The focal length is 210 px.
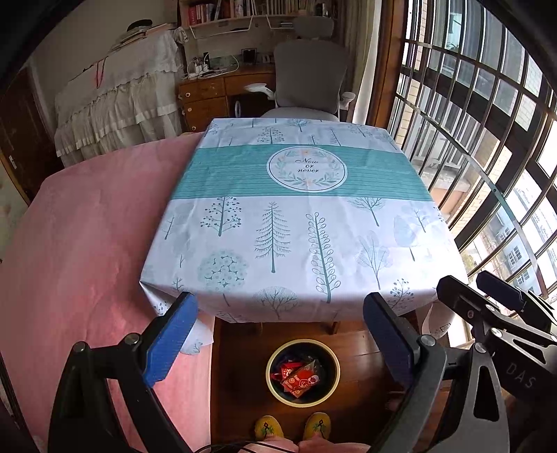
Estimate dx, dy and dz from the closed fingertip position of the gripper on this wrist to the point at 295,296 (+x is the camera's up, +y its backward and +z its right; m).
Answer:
(-0.059, -0.195, 0.028)

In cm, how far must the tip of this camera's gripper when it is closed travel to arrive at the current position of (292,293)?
20.5

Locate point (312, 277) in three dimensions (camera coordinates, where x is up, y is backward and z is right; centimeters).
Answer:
(-6.8, -34.0, 5.6)

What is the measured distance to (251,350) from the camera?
842 millimetres

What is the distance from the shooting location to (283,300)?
0.330 meters

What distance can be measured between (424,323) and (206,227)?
60.3 cm

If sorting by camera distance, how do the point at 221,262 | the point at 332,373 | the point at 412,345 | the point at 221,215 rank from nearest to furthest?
the point at 412,345
the point at 221,262
the point at 221,215
the point at 332,373

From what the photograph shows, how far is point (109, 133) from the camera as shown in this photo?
3.978 ft

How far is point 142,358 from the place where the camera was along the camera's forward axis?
0.203ft

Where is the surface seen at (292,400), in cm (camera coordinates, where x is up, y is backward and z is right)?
(-59.5, -60.7, 5.5)

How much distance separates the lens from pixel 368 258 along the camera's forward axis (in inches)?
14.10

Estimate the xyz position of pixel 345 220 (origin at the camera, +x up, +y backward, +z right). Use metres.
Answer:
(0.030, -0.412, 0.135)

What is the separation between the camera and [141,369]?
0.187 ft

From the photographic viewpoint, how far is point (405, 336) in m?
0.070

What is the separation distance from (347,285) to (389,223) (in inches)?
7.00

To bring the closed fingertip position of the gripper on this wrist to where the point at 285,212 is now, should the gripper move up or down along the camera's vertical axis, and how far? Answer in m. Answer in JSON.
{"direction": "up", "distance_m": 0.081}

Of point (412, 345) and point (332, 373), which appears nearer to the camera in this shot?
point (412, 345)

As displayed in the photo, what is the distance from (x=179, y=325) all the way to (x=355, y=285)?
297mm

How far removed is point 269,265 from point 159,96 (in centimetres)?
154.4

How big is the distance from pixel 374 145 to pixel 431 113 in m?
0.540

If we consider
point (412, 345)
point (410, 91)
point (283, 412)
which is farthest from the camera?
point (410, 91)

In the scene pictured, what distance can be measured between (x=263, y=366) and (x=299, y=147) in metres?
0.852

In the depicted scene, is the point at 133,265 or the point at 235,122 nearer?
the point at 133,265

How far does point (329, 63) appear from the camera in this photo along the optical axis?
958 mm

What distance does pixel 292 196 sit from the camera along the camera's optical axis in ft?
1.493

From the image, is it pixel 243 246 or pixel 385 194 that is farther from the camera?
pixel 385 194

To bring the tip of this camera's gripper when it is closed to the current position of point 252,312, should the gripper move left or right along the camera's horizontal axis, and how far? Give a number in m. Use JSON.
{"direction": "left", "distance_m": 0.046}
